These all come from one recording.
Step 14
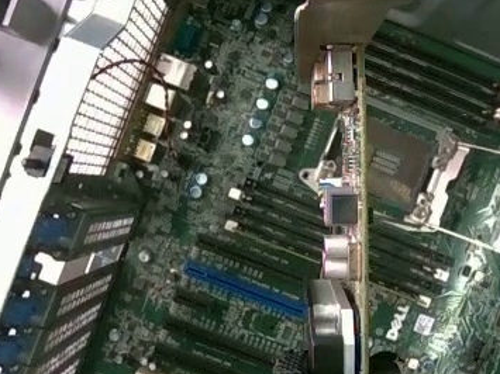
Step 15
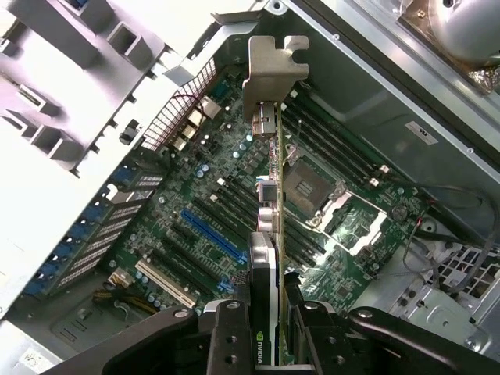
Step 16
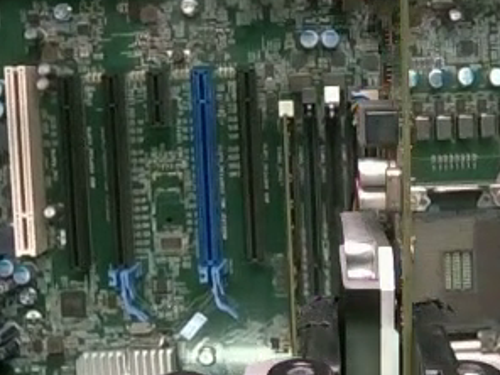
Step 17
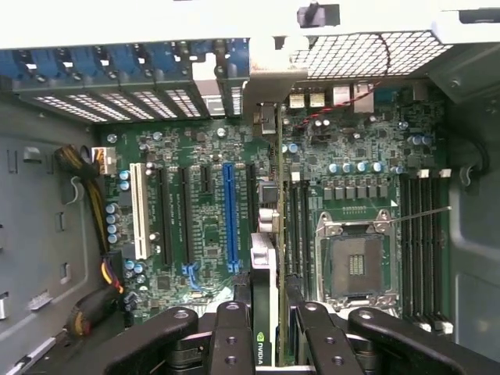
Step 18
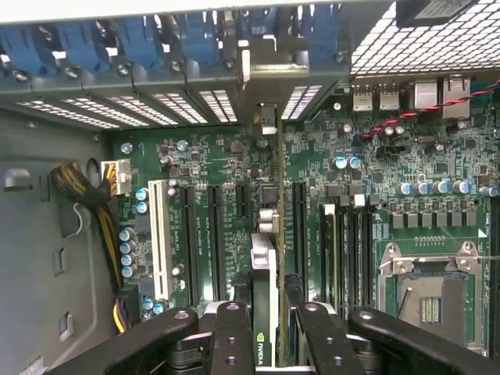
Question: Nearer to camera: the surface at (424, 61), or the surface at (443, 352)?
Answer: the surface at (443, 352)

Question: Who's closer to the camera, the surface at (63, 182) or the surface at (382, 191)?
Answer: the surface at (63, 182)

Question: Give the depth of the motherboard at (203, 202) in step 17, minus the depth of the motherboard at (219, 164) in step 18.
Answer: 5.9 cm

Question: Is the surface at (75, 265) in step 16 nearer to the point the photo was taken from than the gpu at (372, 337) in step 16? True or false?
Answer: false

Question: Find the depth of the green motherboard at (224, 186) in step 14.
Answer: ~38.3 cm

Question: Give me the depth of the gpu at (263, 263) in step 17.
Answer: ~13.5 cm

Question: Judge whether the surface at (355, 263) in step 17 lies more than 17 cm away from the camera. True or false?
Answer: true

